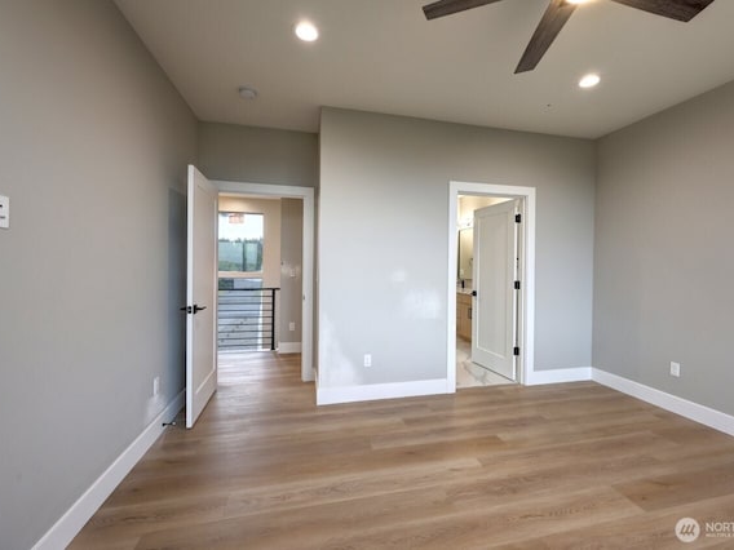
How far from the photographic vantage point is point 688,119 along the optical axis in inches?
109

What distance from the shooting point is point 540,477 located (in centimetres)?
201

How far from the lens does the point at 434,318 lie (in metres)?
3.36

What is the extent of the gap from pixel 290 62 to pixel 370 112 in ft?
3.04

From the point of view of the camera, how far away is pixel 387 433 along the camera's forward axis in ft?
8.51

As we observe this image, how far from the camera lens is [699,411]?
2.66m

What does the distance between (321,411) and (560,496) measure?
1.88 m

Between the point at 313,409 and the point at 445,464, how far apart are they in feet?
4.27

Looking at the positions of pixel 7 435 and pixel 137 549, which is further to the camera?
pixel 137 549

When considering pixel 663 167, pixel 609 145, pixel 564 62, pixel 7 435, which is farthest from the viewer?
pixel 609 145

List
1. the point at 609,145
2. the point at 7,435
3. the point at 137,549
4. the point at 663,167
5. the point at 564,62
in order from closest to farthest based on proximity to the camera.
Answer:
the point at 7,435
the point at 137,549
the point at 564,62
the point at 663,167
the point at 609,145

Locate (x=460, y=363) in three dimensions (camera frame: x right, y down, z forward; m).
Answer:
(1.29, 1.20, 4.54)

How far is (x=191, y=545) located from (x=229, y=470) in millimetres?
576

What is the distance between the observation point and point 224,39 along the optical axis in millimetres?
2245

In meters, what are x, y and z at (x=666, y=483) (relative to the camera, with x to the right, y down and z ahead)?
(1.77, 1.23, 1.91)

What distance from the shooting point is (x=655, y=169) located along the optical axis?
305 cm

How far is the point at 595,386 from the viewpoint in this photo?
11.6 feet

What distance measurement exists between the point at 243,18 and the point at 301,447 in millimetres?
2771

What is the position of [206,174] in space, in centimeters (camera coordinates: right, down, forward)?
(-163, -102, 355)

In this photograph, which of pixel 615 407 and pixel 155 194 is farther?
pixel 615 407

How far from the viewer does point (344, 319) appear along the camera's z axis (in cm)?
315

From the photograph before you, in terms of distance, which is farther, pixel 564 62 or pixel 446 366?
pixel 446 366

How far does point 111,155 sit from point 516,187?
3.40 m
